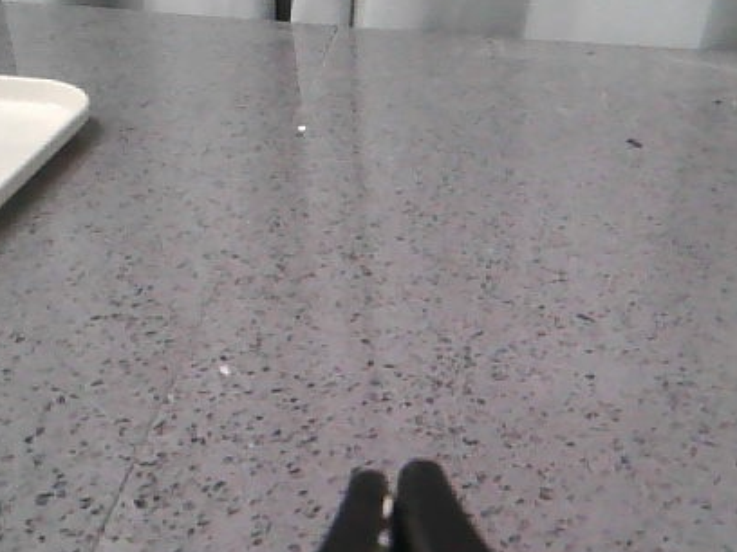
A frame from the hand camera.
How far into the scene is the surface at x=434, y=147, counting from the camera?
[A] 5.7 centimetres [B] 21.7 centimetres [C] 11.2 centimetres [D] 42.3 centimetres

[D]

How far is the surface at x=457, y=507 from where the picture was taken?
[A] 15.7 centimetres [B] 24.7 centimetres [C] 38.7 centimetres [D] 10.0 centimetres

[D]

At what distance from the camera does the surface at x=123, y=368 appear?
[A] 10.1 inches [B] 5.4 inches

[A]

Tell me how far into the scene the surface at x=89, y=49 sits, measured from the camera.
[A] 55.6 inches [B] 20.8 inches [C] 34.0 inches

[B]

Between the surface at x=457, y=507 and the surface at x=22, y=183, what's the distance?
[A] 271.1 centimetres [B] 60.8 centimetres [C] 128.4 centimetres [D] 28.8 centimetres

[D]

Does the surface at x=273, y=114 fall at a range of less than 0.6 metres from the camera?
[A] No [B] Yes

[B]

